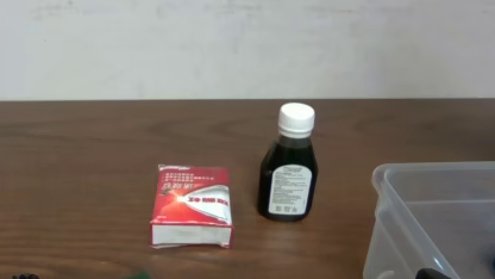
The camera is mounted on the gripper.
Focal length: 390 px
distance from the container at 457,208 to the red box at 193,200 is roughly 8.2 inches
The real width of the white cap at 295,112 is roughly 1.1 inches.
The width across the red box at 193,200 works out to 2.6 inches.
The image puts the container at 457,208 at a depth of 11.2 inches.
